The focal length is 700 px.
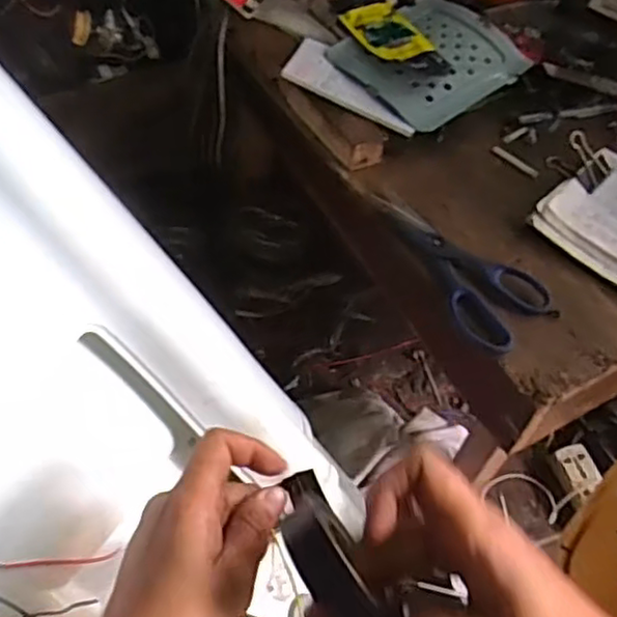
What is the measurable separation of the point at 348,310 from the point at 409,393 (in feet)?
0.472

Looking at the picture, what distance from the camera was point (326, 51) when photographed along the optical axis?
0.770 m

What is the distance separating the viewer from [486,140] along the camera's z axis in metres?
0.766

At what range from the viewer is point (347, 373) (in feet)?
3.181

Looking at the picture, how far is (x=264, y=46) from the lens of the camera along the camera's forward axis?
790mm

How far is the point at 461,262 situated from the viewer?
0.656m

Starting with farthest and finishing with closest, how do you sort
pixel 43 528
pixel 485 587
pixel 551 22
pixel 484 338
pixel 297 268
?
pixel 297 268 → pixel 551 22 → pixel 484 338 → pixel 43 528 → pixel 485 587

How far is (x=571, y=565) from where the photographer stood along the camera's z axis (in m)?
0.444

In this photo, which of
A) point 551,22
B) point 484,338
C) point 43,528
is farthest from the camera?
point 551,22

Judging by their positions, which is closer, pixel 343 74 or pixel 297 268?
pixel 343 74

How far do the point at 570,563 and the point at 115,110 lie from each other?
0.730 m

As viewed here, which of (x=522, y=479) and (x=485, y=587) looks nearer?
(x=485, y=587)

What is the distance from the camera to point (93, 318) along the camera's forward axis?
1.394ft

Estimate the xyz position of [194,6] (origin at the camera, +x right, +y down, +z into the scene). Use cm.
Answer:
(-15.5, -41.0, 94.8)

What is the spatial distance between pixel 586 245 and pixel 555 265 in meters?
0.042

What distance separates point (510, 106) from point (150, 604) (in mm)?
661

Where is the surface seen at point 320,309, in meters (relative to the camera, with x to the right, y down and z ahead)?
(0.018, 0.001, 1.011)

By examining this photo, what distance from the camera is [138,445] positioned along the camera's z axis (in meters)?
0.444

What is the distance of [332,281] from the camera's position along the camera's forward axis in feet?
3.334

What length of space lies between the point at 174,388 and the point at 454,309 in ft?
0.941

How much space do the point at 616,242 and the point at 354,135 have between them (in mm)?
273

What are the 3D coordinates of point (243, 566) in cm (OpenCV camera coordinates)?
(-3.0, 11.9, 32.6)
